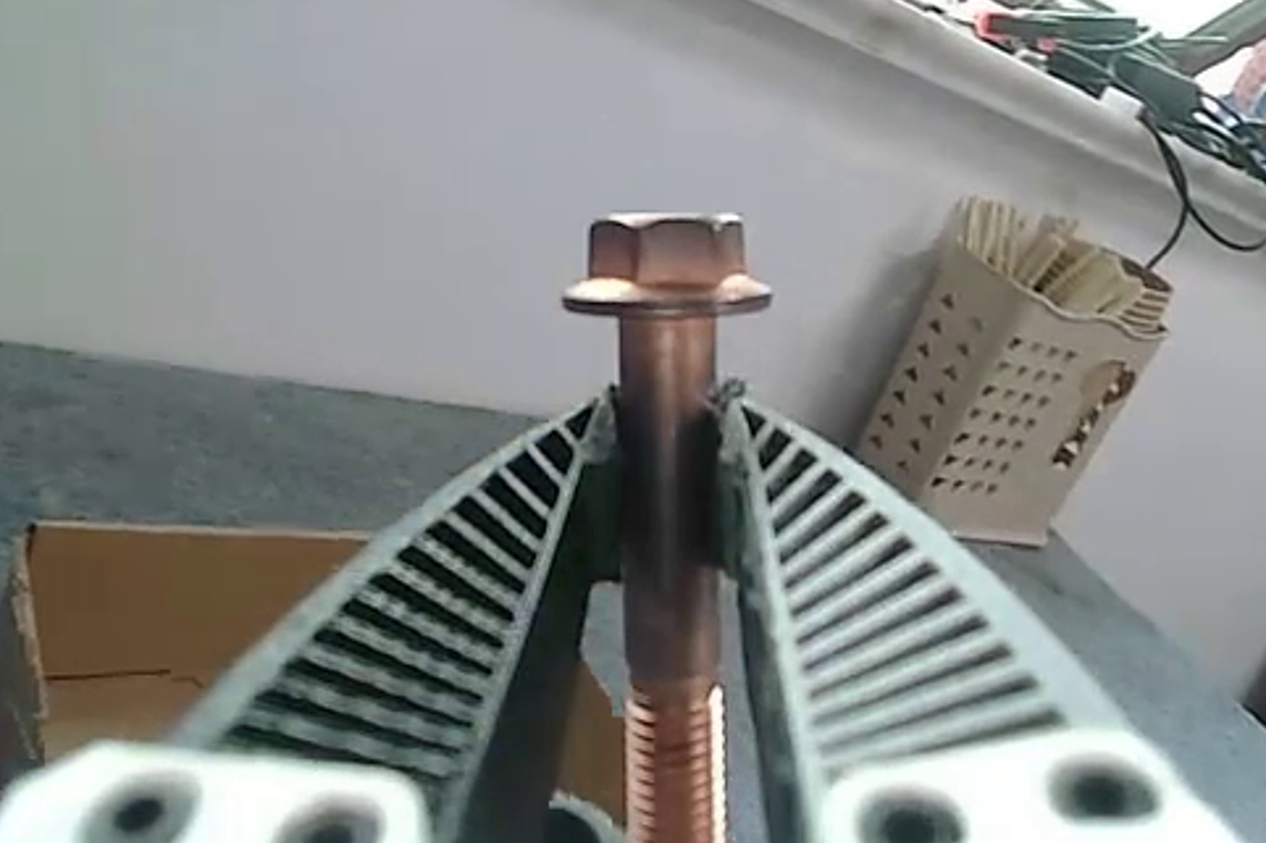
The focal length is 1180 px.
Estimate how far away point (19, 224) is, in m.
0.433
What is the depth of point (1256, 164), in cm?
72.6
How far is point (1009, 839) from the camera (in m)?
0.071
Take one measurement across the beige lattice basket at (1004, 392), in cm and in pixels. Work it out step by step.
Physical size ≈ 12.6 cm
Edges: (898, 360), (1096, 446)
Size in the image = √((1096 − 898)² + (446 − 360)²) = 216 px
